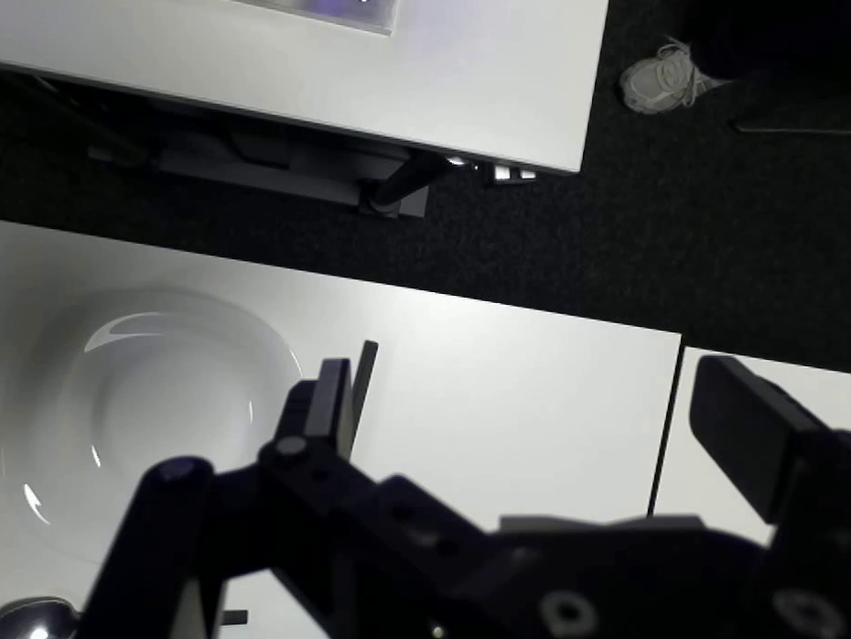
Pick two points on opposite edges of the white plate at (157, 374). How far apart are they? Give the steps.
Physical span ~ 23.3 cm
Opposite edges: (5, 486), (259, 319)
Span in the image = sqrt((259 - 5)**2 + (486 - 319)**2) = 304 px
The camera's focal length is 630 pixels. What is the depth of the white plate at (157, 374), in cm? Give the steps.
Distance from the camera = focal length * physical span / span in the image = 630 * 23.3 / 304 = 48.3 cm
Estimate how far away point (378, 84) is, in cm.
50.6
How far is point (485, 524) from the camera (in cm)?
54.7
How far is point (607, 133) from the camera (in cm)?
137.5
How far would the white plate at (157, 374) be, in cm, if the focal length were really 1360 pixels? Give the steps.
Distance from the camera = focal length * physical span / span in the image = 1360 * 23.3 / 304 = 104.2 cm
